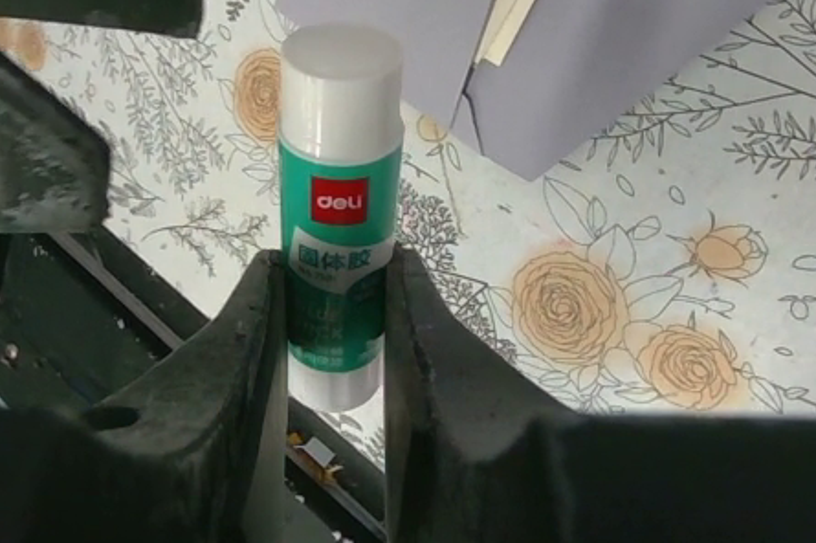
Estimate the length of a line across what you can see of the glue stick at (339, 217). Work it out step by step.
Actual size ≈ 1.8 cm
Edges: (281, 217), (395, 217)
Size in pixels = 395 - 281 = 114 px
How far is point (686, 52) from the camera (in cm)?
22.9
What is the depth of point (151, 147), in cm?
38.4
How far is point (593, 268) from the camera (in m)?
0.258
